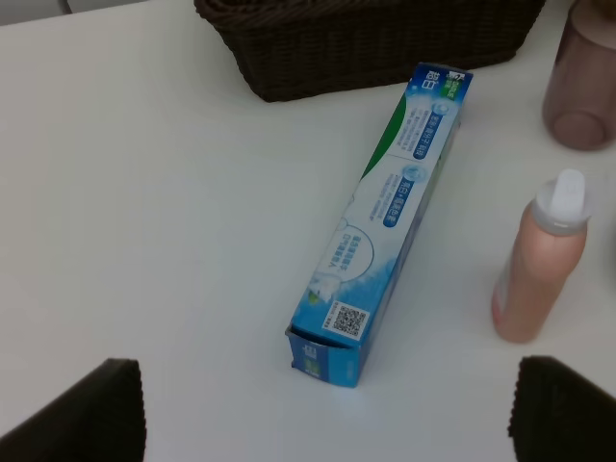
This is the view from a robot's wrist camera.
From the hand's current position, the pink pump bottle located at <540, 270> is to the right.
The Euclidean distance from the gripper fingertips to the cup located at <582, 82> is 361 millimetres.
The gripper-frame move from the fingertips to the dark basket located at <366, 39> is 39 millimetres to the right, 36 millimetres up and 377 millimetres forward.
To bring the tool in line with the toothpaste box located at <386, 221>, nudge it right.
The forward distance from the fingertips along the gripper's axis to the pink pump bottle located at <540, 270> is 166 millimetres.
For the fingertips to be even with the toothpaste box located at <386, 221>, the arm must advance 224 millimetres.
